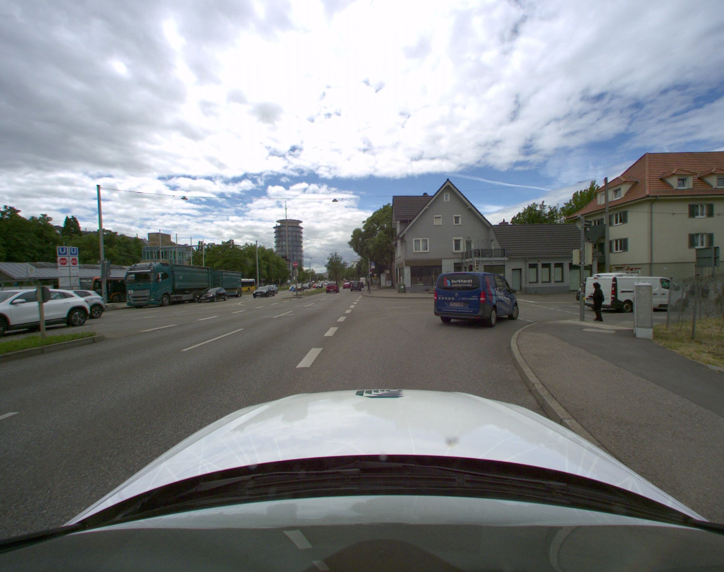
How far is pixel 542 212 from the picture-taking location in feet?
118

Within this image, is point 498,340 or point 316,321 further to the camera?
point 316,321

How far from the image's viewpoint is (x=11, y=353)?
20.7ft

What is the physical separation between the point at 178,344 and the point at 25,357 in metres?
2.67

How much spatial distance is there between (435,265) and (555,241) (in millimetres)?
12054

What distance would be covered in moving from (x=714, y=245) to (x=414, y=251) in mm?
28552

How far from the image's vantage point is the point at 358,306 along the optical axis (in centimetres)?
1762

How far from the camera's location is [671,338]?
6.72 m

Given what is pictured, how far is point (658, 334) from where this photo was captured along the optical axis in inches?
282

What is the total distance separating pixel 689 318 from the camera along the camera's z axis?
6552 mm

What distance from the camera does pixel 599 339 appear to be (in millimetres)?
6440

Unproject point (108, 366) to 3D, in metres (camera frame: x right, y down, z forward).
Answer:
(-4.73, 1.48, 5.64)

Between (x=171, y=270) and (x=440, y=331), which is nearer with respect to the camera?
(x=440, y=331)

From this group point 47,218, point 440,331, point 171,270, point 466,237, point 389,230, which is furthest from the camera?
point 47,218

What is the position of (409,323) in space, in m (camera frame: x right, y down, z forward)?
(1.74, 1.33, 10.19)

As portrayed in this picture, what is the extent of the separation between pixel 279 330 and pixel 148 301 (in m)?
22.6

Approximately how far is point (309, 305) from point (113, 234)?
7111cm

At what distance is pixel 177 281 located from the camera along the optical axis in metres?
28.4

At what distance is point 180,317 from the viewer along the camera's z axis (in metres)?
14.3

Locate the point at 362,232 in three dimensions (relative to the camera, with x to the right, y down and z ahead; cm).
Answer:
(28, -894, 4831)

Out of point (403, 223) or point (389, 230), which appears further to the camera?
point (389, 230)

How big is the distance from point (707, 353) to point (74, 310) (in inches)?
767

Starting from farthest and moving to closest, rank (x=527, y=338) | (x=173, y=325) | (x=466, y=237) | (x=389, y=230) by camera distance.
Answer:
(x=389, y=230), (x=466, y=237), (x=173, y=325), (x=527, y=338)
